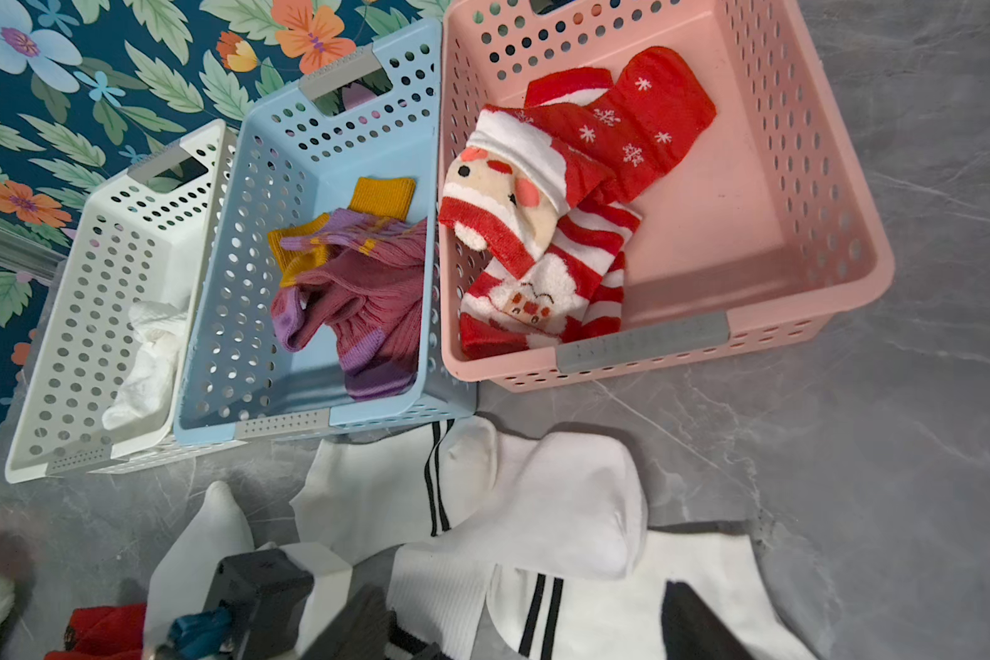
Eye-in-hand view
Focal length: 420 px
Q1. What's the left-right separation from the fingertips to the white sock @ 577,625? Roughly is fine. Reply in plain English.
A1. Maybe 0.04 m to the right.

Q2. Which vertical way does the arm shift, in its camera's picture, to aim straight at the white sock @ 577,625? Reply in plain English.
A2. It's down.

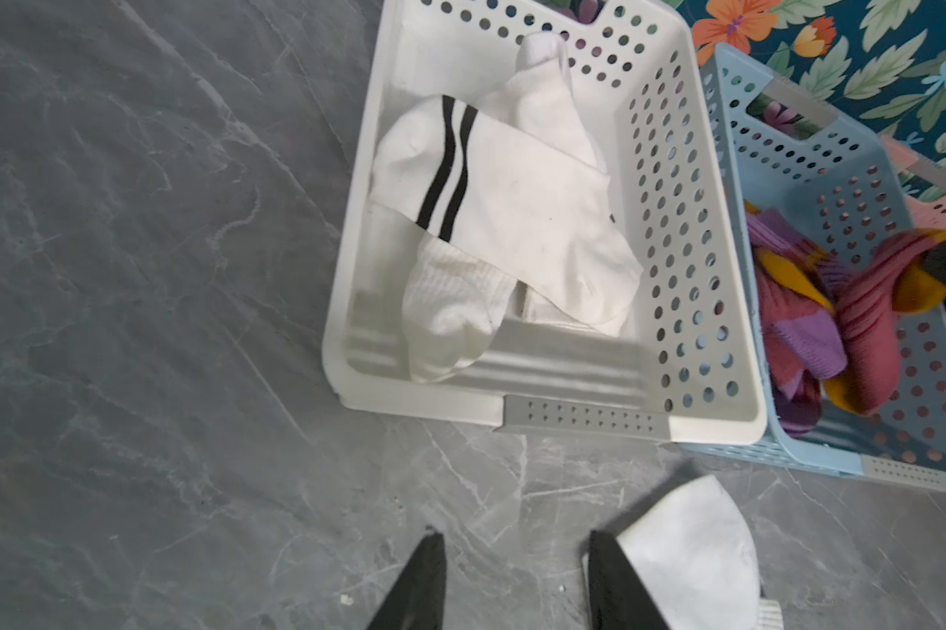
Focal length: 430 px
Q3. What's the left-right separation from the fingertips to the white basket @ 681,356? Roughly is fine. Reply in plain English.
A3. Maybe 0.10 m to the right.

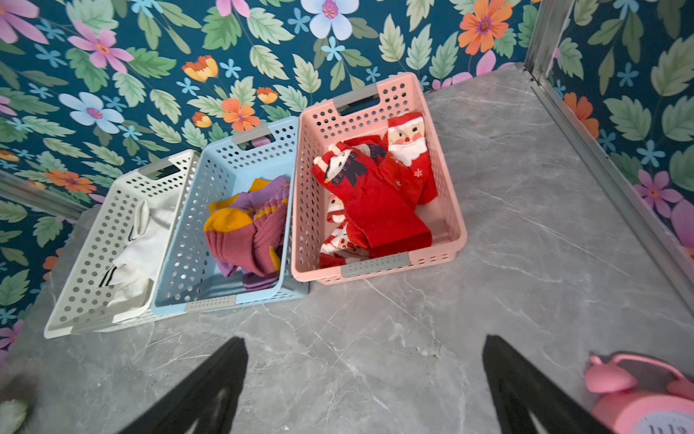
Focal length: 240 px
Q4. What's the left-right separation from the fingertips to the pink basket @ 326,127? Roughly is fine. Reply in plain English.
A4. Maybe 0.06 m to the left.

